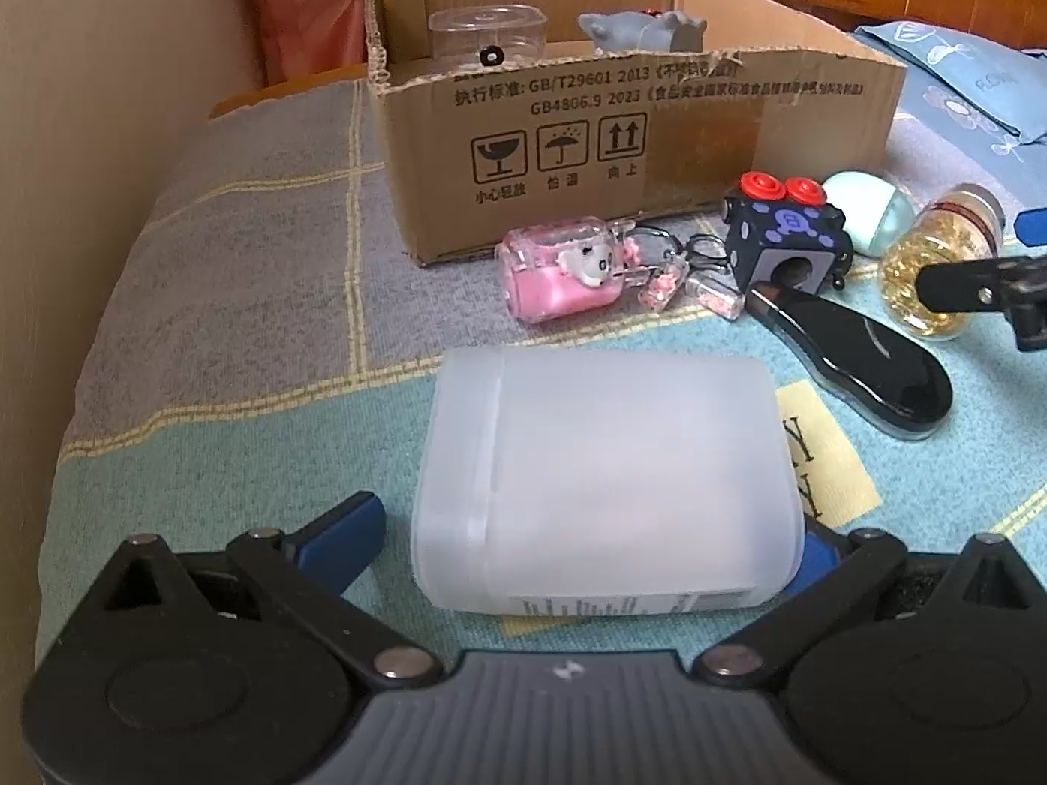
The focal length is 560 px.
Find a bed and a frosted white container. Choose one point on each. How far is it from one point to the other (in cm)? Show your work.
Bed: at (260, 281), depth ≈ 21.0 cm
Frosted white container: at (605, 476), depth ≈ 11.4 cm
Difference across the image ≈ 15.0 cm
Depth difference = 21.0 - 11.4 = 9.6 cm
Total distance = √(difference across the image² + depth difference²) = √(15.0² + 9.6²) = 17.8 cm
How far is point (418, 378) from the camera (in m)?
0.18
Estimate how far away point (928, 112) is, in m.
0.67
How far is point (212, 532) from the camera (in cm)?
14.0
